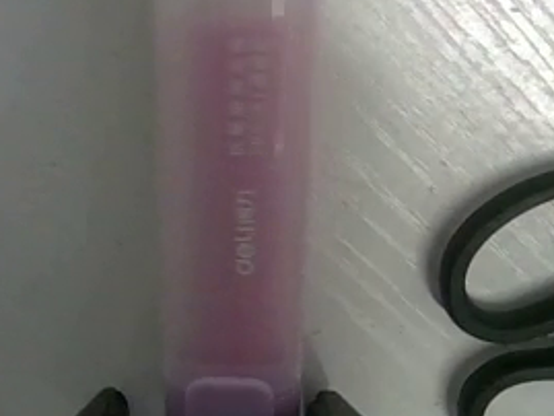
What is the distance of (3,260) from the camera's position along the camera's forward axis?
0.136 m

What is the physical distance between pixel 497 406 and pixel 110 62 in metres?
0.089

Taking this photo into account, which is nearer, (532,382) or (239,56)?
(239,56)

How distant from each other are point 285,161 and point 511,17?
39 millimetres

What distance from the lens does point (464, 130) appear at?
0.129 meters

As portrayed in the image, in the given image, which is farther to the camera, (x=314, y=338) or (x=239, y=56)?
(x=314, y=338)

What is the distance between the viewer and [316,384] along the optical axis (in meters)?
0.144

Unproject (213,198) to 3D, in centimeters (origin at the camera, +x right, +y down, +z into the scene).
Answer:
(-1.0, -0.1, 12.1)

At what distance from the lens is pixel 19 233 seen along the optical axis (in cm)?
13.5

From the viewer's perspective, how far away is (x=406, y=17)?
4.86 inches

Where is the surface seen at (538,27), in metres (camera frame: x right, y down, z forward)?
(0.038, -0.026, 0.124)

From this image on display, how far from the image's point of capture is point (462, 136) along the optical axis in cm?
12.9

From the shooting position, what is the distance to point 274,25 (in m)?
0.115

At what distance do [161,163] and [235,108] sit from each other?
16mm

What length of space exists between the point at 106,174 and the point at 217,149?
0.075 feet

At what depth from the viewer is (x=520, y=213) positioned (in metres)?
0.130

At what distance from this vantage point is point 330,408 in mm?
128

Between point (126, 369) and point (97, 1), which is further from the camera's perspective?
point (126, 369)

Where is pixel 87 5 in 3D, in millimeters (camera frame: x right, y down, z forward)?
(-28, -30, 123)

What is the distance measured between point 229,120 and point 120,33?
0.023 meters

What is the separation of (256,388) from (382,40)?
58mm
